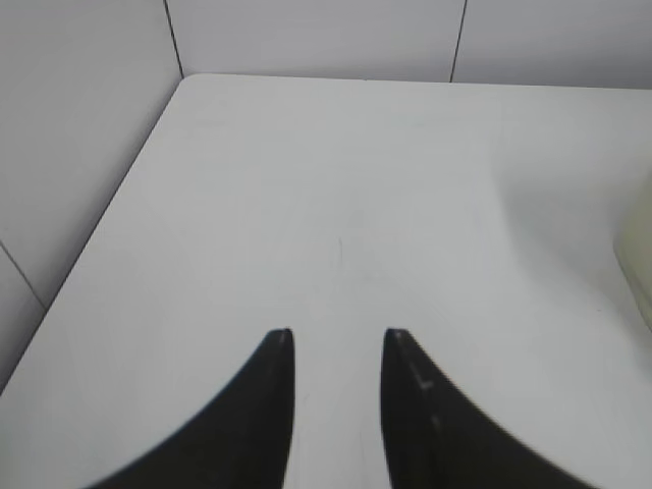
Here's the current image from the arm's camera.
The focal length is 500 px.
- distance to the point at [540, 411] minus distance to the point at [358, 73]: -36.6 centimeters
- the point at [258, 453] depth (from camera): 7.1 centimeters
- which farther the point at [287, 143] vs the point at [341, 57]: the point at [341, 57]
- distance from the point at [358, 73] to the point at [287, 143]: 20.4 centimeters
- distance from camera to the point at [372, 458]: 34.4 centimeters
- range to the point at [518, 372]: 39.0 centimeters
